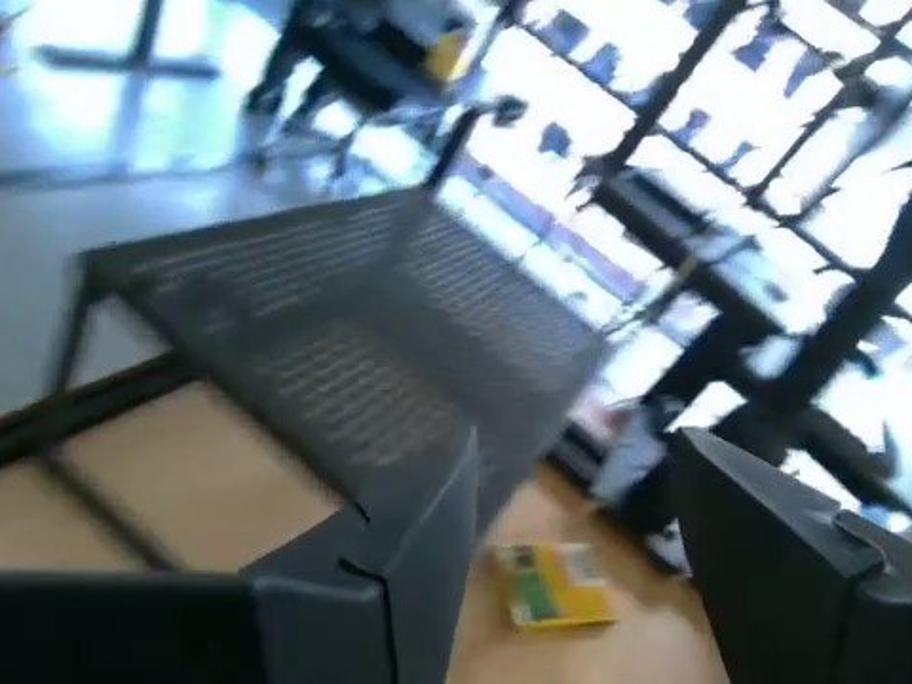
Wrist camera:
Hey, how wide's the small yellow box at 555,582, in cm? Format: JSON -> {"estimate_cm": 6.7}
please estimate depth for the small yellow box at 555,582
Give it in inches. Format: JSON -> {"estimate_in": 19.4}
